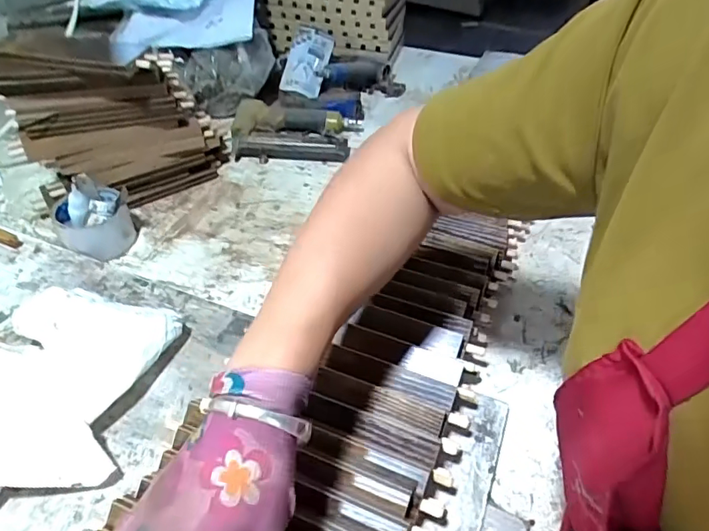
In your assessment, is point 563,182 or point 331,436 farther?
point 331,436

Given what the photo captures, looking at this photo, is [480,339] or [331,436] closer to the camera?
[331,436]

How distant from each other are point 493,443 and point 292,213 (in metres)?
0.414

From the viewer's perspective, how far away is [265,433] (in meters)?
0.276

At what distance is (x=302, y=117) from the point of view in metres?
0.884

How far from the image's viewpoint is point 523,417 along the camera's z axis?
1.583ft

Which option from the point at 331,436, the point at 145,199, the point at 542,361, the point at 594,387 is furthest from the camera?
the point at 145,199

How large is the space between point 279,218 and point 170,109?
0.205 meters

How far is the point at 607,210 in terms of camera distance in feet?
0.819

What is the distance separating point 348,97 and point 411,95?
149 mm

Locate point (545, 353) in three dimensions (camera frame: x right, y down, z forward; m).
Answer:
(0.199, 0.092, 0.536)

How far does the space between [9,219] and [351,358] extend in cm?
54.9

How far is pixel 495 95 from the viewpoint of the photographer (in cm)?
28.5

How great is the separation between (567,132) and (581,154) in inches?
0.55

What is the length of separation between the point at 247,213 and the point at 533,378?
43.7 centimetres

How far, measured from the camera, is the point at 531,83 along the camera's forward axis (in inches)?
10.46

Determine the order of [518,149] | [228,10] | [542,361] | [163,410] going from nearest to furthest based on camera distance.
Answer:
1. [518,149]
2. [163,410]
3. [542,361]
4. [228,10]

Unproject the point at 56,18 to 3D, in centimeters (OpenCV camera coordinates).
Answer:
(-58.7, -48.7, 101.6)

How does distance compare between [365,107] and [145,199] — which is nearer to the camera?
[145,199]

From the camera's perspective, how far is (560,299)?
23.37 inches

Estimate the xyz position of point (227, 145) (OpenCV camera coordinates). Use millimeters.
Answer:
(-214, -204, 873)

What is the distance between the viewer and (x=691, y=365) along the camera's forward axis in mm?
204

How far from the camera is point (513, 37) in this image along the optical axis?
2.418 meters
